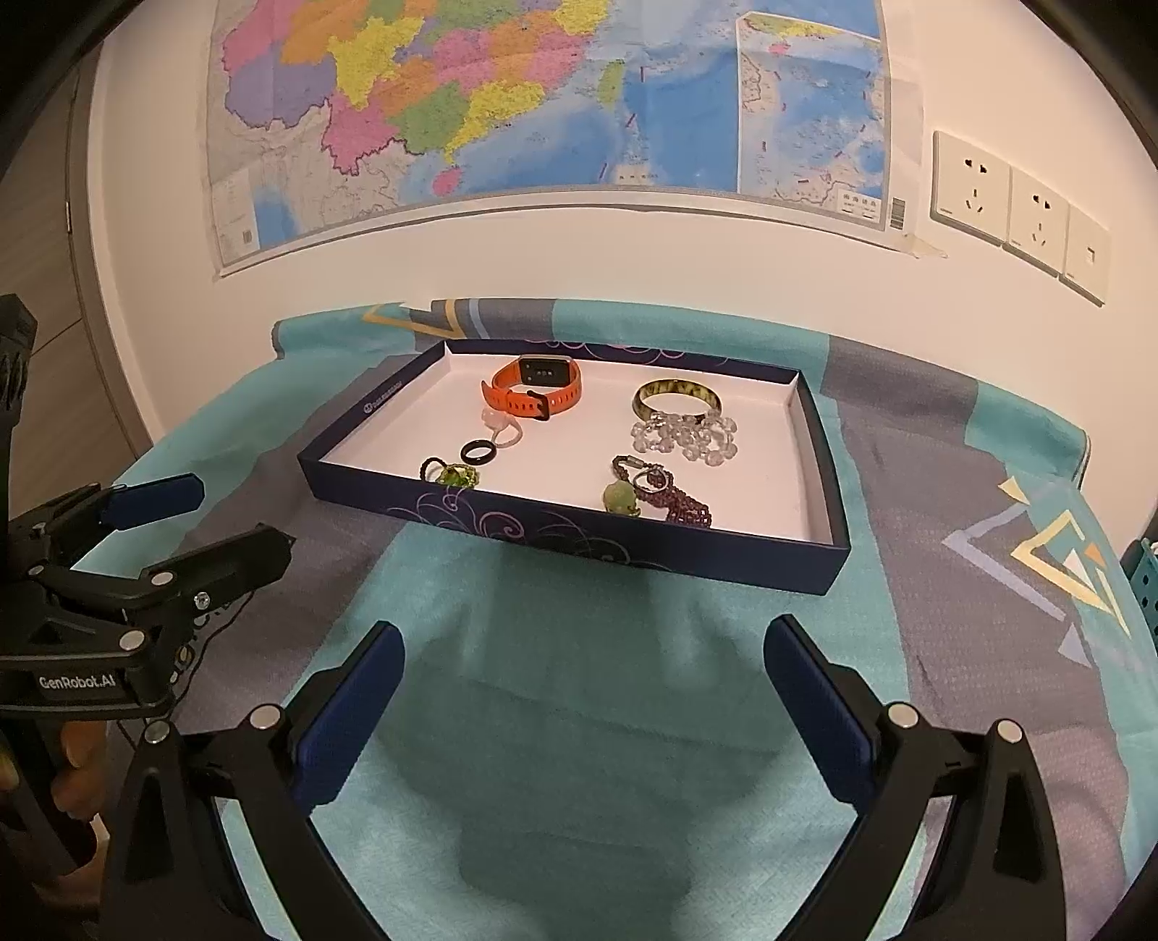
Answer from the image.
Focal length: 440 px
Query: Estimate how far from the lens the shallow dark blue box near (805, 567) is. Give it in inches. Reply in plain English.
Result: From the viewpoint of this photo, the shallow dark blue box near (805, 567) is 6.7 inches away.
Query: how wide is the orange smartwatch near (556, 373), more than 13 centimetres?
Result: nope
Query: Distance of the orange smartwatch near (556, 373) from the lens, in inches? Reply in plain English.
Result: The distance from the camera to the orange smartwatch near (556, 373) is 12.9 inches.
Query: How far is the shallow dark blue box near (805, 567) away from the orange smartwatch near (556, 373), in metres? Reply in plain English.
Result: The distance separating the shallow dark blue box near (805, 567) and the orange smartwatch near (556, 373) is roughly 0.231 metres.
